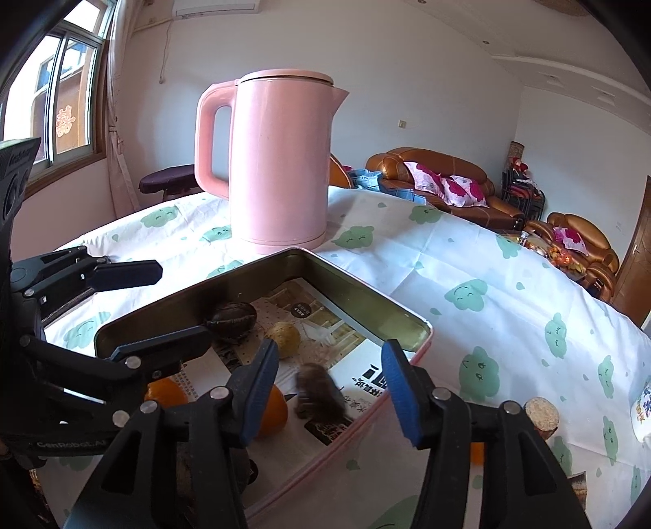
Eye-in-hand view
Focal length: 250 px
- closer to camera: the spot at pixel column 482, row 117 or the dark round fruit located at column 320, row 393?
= dark round fruit located at column 320, row 393
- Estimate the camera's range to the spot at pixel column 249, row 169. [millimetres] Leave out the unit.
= 261
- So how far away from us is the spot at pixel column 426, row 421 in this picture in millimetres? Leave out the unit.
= 64
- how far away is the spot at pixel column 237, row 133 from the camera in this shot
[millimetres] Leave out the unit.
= 246
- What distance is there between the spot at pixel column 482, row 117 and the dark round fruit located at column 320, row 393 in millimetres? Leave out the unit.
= 4087
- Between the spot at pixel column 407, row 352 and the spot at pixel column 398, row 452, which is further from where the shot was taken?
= spot at pixel column 407, row 352
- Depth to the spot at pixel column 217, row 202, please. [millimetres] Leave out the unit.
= 394
